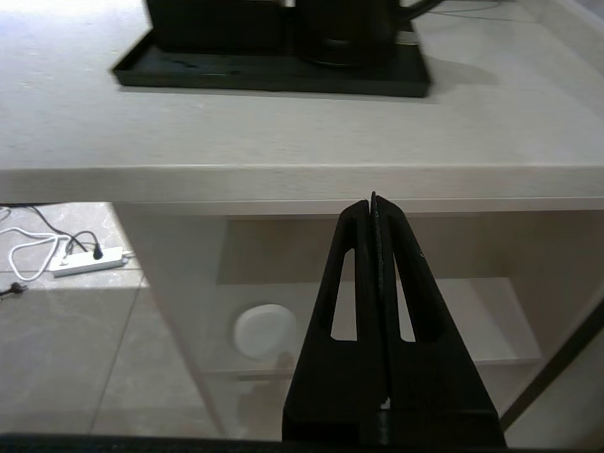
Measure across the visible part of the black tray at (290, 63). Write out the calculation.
Physical span ≈ 34.9 cm
Edges: (122, 57), (427, 69)
Apparent span = sqrt((427 - 122)^2 + (69 - 57)^2) = 305 px
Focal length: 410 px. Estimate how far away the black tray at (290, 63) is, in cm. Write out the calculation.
Distance = focal length * physical span / apparent span = 410 * 34.9 / 305 = 46.9 cm
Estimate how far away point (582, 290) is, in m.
0.58
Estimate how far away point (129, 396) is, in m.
1.08
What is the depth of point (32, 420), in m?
1.04
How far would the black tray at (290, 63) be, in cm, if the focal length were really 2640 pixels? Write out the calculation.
Distance = focal length * physical span / apparent span = 2640 * 34.9 / 305 = 302.1 cm
